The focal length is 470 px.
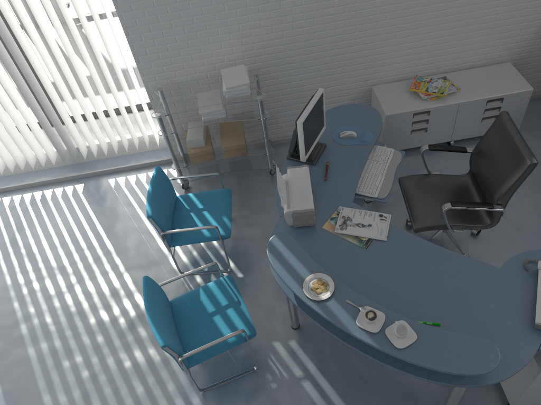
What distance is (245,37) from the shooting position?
12.1ft

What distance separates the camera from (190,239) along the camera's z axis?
3.32 metres

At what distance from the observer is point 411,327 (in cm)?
216

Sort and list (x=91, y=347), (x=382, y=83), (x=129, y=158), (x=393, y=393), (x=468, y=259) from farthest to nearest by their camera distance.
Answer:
(x=129, y=158) → (x=382, y=83) → (x=91, y=347) → (x=393, y=393) → (x=468, y=259)

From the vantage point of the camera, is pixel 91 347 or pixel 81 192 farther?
pixel 81 192

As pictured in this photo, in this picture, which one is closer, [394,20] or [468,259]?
[468,259]

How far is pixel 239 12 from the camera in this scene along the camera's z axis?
3.53 meters

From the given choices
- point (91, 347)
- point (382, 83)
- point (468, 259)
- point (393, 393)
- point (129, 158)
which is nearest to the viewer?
point (468, 259)

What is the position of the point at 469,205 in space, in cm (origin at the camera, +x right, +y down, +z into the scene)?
(123, 2, 289)

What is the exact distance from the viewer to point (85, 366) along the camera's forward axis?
3200mm

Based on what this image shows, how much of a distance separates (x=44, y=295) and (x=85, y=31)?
2048mm

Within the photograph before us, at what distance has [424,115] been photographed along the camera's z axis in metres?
3.91

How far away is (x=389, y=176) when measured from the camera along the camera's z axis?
307cm

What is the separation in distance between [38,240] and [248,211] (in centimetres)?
183

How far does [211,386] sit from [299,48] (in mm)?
2644

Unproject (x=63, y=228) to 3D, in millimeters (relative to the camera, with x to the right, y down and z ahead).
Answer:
(-1810, 224, 4089)

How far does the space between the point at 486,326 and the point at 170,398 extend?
6.37ft

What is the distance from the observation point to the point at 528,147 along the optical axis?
2.77 m

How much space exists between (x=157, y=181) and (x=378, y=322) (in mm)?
1896

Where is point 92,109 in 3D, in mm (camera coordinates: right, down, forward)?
(-1756, -916, 4629)

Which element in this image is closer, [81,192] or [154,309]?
[154,309]

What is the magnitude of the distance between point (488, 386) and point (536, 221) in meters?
1.40

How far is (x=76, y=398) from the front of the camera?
306cm
